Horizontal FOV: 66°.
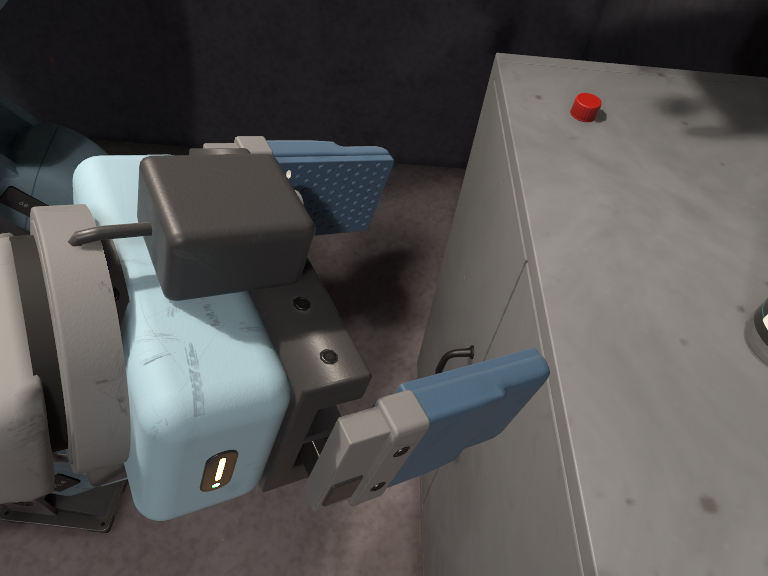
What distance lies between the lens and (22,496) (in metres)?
0.140

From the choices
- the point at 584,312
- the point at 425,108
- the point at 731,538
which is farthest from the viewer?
the point at 425,108

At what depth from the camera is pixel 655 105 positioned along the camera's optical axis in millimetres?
801

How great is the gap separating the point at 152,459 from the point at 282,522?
126.1 centimetres

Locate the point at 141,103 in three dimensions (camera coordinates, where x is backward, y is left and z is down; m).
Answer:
(-1.887, 0.775, -0.590)

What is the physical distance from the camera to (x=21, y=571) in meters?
1.184

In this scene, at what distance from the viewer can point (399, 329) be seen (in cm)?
163.0

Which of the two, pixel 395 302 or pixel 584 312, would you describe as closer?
pixel 584 312

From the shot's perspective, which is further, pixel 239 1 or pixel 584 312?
pixel 239 1

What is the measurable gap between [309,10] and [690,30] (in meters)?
0.978

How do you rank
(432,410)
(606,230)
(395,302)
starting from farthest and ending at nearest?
1. (395,302)
2. (606,230)
3. (432,410)

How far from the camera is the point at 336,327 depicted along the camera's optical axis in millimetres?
153

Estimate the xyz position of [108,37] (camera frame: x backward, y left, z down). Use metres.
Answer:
(-1.714, 0.800, -0.727)

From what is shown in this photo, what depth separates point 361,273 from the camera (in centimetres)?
174.1

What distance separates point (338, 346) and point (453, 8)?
5.551 feet

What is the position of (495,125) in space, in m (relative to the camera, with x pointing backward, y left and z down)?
(-0.823, -0.155, -0.226)

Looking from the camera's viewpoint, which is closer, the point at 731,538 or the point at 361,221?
the point at 361,221

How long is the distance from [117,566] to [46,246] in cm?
130.7

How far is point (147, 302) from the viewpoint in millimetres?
139

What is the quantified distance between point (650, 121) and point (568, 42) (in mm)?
1066

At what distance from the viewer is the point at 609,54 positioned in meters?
1.547

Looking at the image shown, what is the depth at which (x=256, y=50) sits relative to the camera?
1.739 metres

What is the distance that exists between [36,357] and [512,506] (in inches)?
23.01
